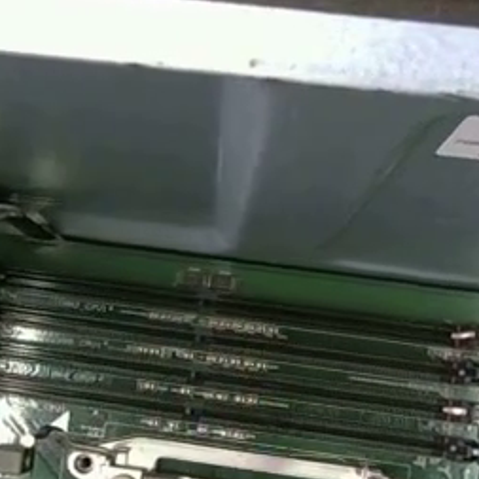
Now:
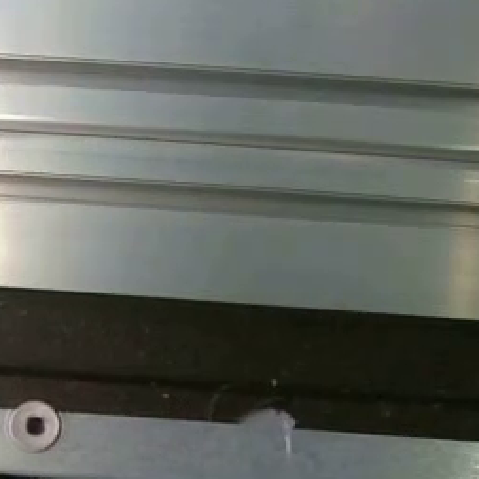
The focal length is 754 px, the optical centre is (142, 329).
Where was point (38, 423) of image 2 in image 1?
out of view
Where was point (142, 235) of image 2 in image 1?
hidden
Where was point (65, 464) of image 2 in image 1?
out of view
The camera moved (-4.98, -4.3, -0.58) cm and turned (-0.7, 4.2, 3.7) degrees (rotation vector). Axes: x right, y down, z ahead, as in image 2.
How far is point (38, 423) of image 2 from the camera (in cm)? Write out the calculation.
Match in image 1: out of view, so can't triangulate
Estimated depth ~ 7.4 cm
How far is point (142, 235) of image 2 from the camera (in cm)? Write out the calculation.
Match in image 1: hidden, so can't triangulate
Estimated depth ~ 25.2 cm
